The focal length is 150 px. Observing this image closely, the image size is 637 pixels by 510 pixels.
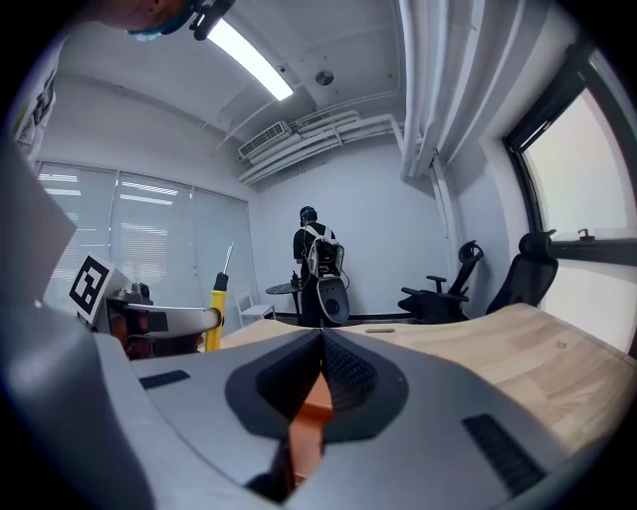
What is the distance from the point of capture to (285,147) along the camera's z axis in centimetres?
215.1

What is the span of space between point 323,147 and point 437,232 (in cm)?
214.5

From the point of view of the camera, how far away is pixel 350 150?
7.348ft

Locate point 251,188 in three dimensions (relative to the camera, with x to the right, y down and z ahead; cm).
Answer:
(-146.8, -140.9, 287.9)

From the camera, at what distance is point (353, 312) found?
2.281 metres

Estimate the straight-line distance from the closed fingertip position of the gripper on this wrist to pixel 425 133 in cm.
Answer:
193.4

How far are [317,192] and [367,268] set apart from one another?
4.988 ft

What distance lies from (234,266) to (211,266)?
1.412 feet

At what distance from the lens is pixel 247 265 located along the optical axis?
8.854 ft

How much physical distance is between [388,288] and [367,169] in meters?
1.862

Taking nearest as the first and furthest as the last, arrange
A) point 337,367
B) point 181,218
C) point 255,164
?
point 337,367 → point 181,218 → point 255,164

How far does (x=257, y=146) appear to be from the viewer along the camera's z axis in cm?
206.7

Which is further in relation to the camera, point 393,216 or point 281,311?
point 281,311

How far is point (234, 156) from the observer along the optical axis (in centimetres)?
247.8

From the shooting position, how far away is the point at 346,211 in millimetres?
2291

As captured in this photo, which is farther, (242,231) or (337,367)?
(242,231)

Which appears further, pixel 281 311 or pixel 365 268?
pixel 281 311

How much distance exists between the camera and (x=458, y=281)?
0.970 meters

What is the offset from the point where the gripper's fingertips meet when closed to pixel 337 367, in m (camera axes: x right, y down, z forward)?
(0.018, 0.018, -0.024)

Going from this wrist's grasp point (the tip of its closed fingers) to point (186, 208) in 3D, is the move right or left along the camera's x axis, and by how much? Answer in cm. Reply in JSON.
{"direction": "left", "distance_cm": 195.7}

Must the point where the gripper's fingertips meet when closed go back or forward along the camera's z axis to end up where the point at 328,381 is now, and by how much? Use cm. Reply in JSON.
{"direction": "back", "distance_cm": 2.1}

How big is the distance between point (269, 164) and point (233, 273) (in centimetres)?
209.8

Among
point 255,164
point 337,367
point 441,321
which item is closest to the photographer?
point 337,367

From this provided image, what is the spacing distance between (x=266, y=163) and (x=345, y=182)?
1.474m

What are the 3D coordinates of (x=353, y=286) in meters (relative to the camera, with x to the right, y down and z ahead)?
(0.518, 0.486, 2.271)

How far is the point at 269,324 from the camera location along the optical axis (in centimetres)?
78.7

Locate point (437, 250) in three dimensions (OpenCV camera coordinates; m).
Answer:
(1.607, -0.062, 1.761)
